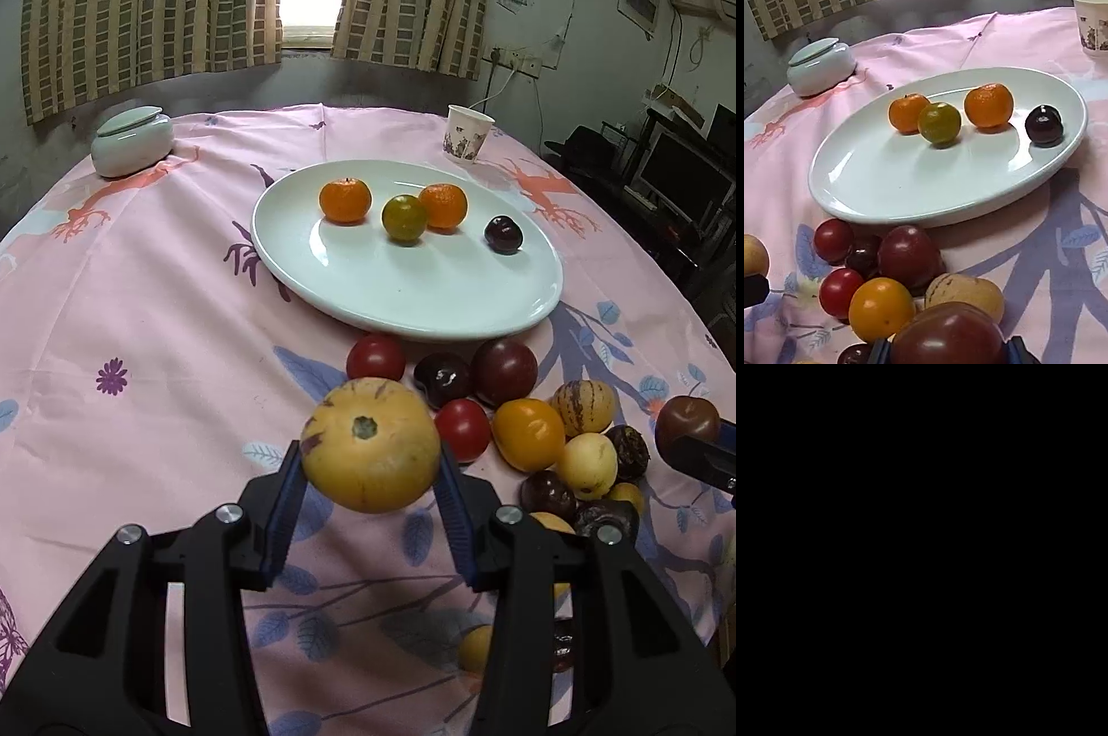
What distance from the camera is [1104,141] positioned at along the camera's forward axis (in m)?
0.283

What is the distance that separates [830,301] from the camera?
0.693 ft

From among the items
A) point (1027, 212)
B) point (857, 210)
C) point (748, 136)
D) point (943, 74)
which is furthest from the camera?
point (748, 136)

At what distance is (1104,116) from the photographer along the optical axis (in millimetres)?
312

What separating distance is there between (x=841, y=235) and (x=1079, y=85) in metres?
0.302

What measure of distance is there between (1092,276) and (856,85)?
1.710ft

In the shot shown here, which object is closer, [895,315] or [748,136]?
[895,315]

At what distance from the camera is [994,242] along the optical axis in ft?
0.762

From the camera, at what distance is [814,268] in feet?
0.876

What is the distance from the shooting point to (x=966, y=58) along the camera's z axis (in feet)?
1.818

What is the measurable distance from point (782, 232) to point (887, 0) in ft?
3.804

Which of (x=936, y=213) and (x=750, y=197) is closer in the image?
(x=936, y=213)

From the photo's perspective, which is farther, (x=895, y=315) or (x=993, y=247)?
(x=993, y=247)

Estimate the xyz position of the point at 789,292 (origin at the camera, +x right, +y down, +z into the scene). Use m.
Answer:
(-0.106, 0.080, 0.253)

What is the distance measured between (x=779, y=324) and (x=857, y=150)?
7.93 inches

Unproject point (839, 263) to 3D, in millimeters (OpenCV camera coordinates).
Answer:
(-66, 60, 264)

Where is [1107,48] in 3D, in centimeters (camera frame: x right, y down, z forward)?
(24.1, -19.7, 43.3)

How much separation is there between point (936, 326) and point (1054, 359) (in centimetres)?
9.1

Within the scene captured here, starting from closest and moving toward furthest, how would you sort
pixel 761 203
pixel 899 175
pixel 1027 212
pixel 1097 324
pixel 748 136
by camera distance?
pixel 1097 324
pixel 1027 212
pixel 899 175
pixel 761 203
pixel 748 136

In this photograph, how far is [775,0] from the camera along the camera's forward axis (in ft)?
4.127

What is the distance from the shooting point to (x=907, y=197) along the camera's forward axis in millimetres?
293

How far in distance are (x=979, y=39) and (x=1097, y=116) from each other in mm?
348

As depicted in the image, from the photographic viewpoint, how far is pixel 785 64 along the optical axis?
4.979ft
